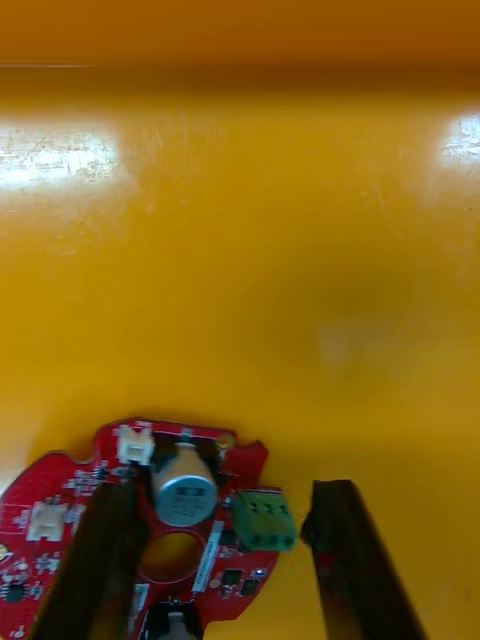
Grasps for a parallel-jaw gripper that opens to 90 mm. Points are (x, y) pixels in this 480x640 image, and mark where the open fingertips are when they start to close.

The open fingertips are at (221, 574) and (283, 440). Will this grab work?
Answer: Yes

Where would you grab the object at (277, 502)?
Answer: [[242, 554], [277, 465]]

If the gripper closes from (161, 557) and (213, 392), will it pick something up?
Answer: Yes

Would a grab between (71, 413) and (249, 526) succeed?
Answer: No

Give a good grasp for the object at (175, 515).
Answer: [[147, 535], [180, 412]]

